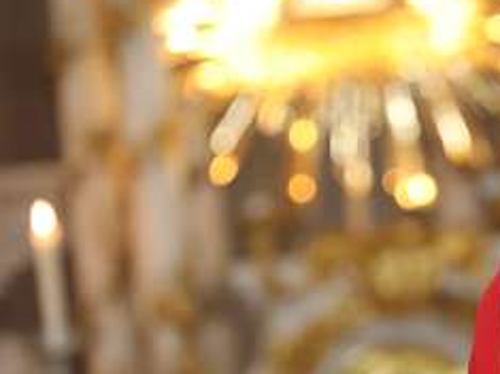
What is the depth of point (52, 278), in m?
13.586
